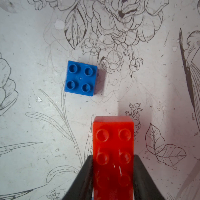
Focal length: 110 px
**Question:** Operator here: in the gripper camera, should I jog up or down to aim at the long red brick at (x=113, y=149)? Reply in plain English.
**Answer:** Up, as the camera sees it.

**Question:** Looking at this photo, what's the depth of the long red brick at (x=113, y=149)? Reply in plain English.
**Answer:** That's 8.2 centimetres.

